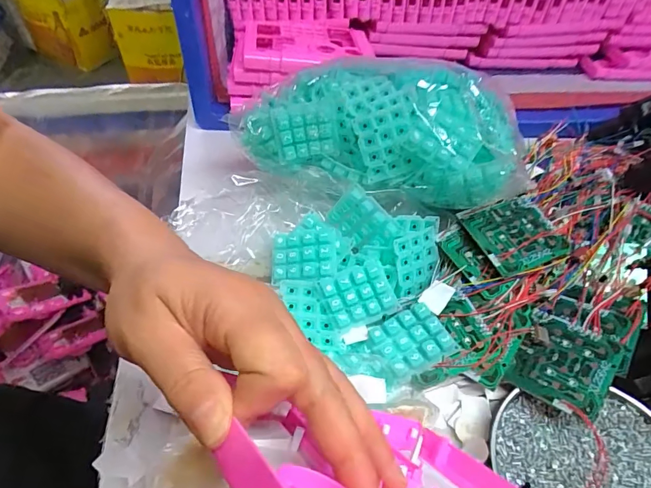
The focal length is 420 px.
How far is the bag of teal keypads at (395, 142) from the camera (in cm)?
41.4
